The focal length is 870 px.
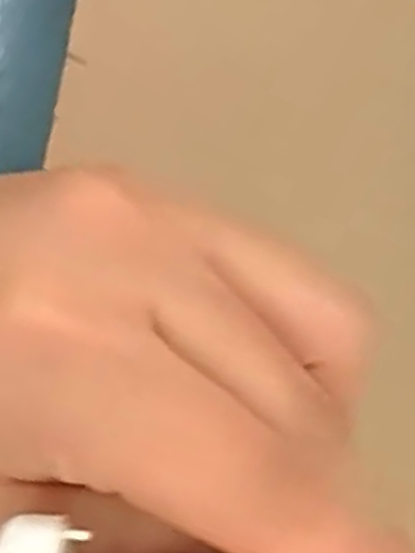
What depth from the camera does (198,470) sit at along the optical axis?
0.115 meters

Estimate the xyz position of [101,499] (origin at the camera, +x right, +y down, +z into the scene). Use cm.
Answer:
(-1.6, 3.4, 13.0)

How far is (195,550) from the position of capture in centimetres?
13.4

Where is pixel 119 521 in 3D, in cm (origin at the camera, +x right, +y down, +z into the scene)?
(-1.3, 3.8, 13.2)

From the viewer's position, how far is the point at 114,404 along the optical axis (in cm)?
11.3

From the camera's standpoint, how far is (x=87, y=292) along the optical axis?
116 millimetres

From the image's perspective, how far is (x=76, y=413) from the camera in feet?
0.371

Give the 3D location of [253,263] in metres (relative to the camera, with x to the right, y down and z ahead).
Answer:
(0.007, -0.002, 0.138)

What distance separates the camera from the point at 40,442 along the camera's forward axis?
115 millimetres

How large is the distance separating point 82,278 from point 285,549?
0.045 meters

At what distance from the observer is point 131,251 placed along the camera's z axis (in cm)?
12.0

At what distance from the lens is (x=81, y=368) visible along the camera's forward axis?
112 millimetres

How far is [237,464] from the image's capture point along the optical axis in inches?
4.53
